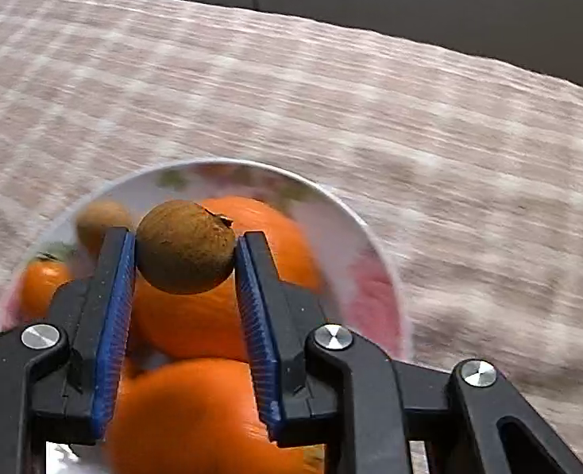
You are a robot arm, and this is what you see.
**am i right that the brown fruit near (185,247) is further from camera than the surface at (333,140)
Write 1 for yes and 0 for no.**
0

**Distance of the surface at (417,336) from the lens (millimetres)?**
223 mm.

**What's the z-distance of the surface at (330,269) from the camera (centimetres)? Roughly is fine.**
22 cm.

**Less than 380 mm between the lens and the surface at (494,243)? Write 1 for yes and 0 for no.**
1

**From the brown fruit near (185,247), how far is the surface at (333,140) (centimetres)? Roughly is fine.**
17 cm.

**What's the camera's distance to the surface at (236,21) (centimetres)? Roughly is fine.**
33 cm.

